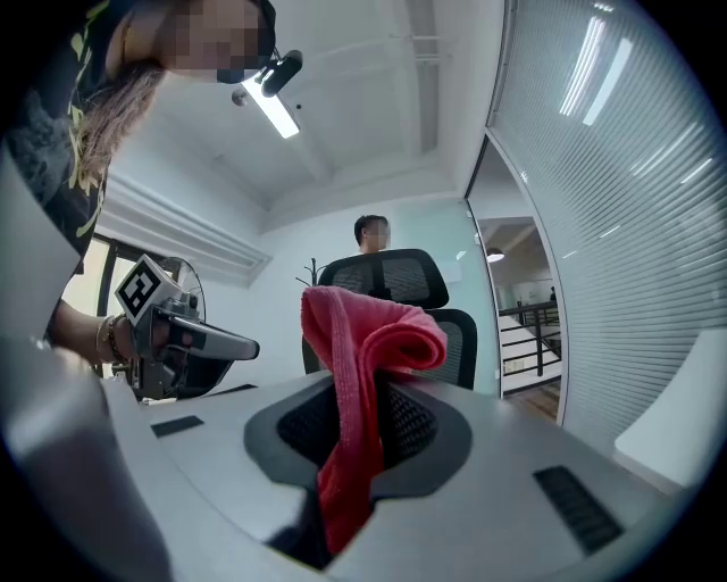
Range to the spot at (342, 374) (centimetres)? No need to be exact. About 8 cm
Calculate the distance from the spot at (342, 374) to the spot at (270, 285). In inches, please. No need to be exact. About 101 in
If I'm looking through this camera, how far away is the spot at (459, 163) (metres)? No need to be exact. About 1.58 m
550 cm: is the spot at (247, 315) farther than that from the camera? No
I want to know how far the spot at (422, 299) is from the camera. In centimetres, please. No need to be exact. About 45 cm
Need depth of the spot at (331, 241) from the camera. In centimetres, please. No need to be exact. About 215 cm
